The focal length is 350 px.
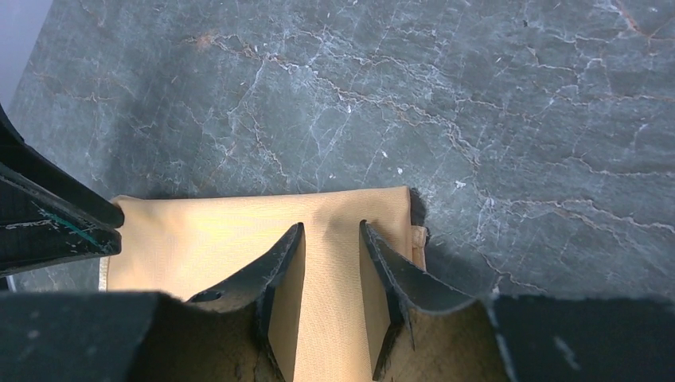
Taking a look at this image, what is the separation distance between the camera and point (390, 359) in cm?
6.4

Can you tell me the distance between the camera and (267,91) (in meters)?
0.196

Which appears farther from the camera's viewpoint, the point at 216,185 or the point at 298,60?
the point at 216,185

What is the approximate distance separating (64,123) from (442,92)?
1.188ft

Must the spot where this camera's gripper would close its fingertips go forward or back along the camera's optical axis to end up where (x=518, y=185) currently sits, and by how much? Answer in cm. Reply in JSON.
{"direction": "back", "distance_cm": 2.2}

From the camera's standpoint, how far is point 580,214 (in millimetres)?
117

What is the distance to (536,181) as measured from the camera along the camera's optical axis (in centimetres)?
12.5

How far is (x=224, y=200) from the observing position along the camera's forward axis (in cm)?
20.3

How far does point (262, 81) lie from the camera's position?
20.0 centimetres

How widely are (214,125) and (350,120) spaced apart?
9.8 cm

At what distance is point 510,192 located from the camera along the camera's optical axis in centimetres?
12.8

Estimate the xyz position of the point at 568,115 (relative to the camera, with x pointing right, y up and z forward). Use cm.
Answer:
(8.3, 2.7, 12.1)

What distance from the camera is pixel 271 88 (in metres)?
0.195

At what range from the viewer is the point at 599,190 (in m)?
0.115

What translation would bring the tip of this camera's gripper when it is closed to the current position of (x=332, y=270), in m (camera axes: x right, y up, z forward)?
(0.000, -0.019, 0.009)

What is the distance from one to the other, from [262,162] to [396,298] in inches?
5.44

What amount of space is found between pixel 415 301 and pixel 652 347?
4.1cm

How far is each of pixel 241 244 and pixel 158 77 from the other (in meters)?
0.154

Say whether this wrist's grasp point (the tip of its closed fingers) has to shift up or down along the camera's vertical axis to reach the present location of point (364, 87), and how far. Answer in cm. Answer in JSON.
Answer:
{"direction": "up", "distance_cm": 6.7}

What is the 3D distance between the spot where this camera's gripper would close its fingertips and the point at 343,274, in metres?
0.022

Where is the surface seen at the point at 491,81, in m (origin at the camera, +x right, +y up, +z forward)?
(0.062, 0.044, 0.136)

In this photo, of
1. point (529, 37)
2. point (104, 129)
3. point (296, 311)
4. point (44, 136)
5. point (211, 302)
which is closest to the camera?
point (211, 302)

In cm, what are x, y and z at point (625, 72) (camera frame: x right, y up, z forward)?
(9.7, 4.0, 11.4)

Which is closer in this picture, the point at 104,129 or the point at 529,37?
the point at 529,37

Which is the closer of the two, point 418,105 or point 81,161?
point 418,105

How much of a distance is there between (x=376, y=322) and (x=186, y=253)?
165 millimetres

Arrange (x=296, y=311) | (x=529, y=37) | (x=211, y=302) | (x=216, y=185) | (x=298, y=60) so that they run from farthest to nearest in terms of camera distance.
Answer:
(x=216, y=185) > (x=298, y=60) > (x=529, y=37) > (x=296, y=311) > (x=211, y=302)
